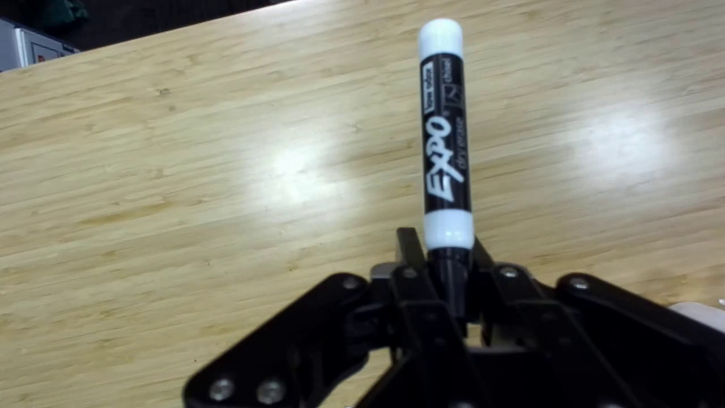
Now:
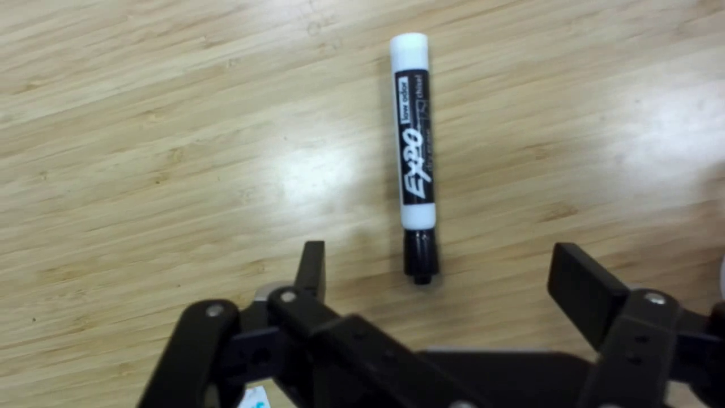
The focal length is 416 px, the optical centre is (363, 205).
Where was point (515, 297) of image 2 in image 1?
hidden
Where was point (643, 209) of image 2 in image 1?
hidden
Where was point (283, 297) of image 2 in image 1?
on the gripper
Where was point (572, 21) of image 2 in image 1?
[564, 180]
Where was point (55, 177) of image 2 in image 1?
[214, 262]
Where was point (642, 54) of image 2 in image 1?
[604, 203]
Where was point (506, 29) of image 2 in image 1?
[523, 183]
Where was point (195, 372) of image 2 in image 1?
on the gripper
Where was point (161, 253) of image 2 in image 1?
hidden
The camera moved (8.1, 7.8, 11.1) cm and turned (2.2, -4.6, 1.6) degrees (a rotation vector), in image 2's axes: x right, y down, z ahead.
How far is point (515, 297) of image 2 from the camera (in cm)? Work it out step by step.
Same point in image 1: hidden, so can't triangulate
Estimated depth ≈ 21.3 cm
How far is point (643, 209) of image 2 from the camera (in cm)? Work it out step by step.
Same point in image 1: hidden, so can't triangulate
Estimated depth ≈ 20.5 cm
